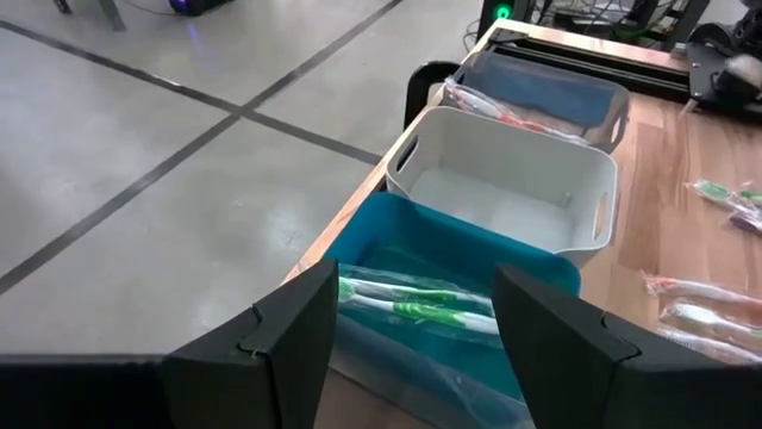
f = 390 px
the green toothbrush seen at 410,309 less than 0.4 m from the end effector fingertips
A) Yes B) No
=> A)
so is the white bin seen at 512,190 left of the tool tip or what
A) Yes B) No
=> B)
In this image, is the teal bin seen at 453,257 less than 0.5 m from the tips of the fingers?
A) No B) Yes
=> B)
Quick check: fingertips to the white bin seen at 512,190, along the approach axis, how far?
A) 0.329 m B) 0.196 m C) 0.553 m
=> A)
